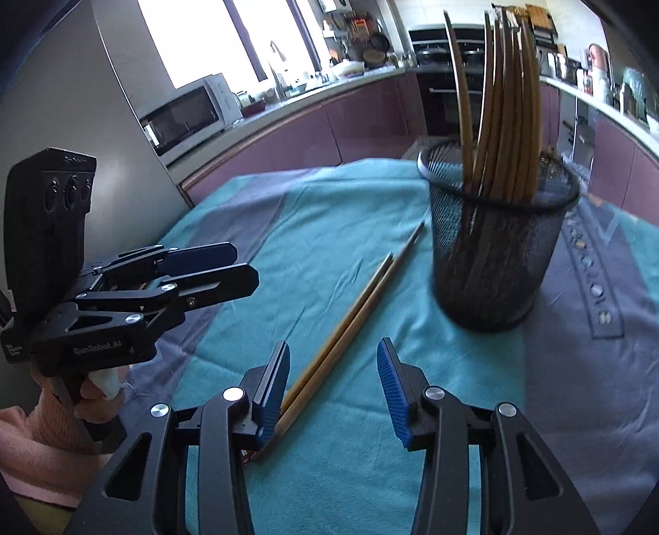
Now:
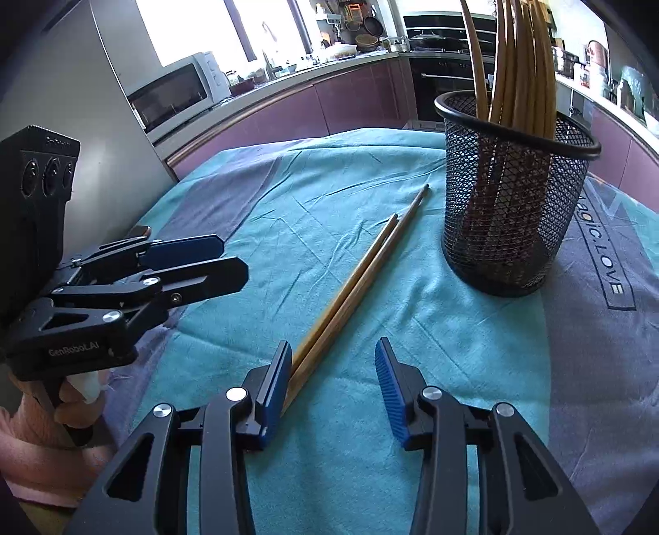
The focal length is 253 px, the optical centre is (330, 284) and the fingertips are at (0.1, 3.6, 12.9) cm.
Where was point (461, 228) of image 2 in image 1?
[445, 272]
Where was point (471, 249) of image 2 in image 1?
[455, 290]
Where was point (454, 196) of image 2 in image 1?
[437, 243]
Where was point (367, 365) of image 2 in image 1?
[358, 392]
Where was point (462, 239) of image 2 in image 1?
[447, 281]
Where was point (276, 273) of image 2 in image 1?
[283, 308]
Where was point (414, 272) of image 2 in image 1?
[404, 310]
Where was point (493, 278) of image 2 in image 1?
[475, 315]
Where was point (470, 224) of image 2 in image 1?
[453, 269]
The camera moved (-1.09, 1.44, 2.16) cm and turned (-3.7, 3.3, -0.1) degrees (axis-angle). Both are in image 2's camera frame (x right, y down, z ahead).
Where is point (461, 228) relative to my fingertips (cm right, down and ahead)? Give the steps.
Same point in image 1: (445, 272)
Lens distortion: too large to triangulate
Depth by eye ≈ 12.2 cm
Right of the camera ≈ 7.1 cm
Down from the camera ≈ -3.1 cm
From the fingertips = (right, down, depth) − fingertips = (7.1, -3.1, 12.2) − (0.1, 3.6, 12.9) = (7.0, -6.7, -0.7) cm
Between the fingers? no
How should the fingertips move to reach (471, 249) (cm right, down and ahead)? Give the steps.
Same point in image 1: (455, 290)
Lens distortion: too large to triangulate
Depth by eye ≈ 12.2 cm
Right of the camera ≈ 7.7 cm
Down from the camera ≈ -1.9 cm
From the fingertips = (right, down, depth) − fingertips = (7.7, -1.9, 12.2) − (0.1, 3.6, 12.9) = (7.6, -5.5, -0.7) cm
Between the fingers? no
